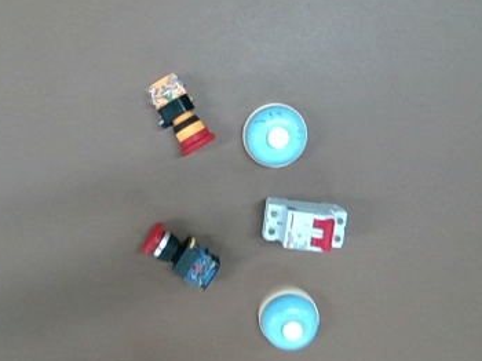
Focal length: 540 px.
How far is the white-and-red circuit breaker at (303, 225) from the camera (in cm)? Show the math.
True span ≈ 7.9 cm
Edge pixels: (264, 221), (346, 230)
Span in pixels = sqrt((346 - 264)^2 + (230 - 221)^2) = 82 px
Distance from the camera = focal length * true span / span in pixels = 540 * 7.9 / 82 = 52.0 cm
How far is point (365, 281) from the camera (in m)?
0.570
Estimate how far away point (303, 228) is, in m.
0.495
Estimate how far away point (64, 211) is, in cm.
56.8
